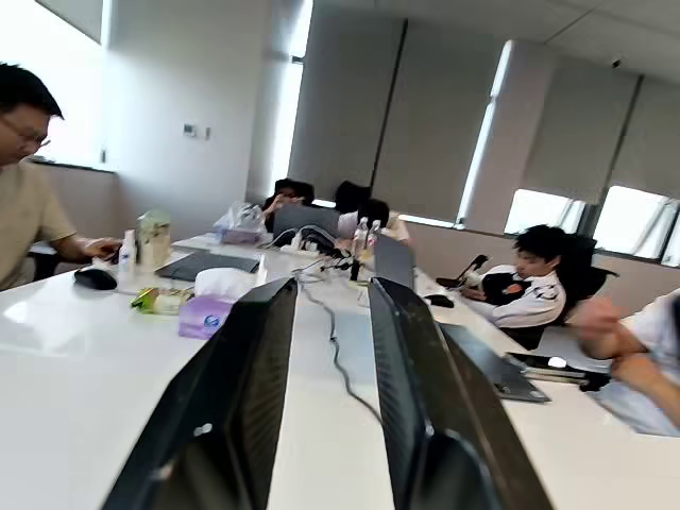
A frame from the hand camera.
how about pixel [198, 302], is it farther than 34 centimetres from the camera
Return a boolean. true
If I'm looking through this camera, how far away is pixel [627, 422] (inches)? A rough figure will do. 21 inches
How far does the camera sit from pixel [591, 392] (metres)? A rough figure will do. 0.62 metres
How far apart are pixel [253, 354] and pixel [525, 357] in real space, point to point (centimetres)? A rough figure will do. 82 centimetres
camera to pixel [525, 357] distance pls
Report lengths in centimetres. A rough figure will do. 73 centimetres
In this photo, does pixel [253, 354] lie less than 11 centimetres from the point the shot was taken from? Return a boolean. true
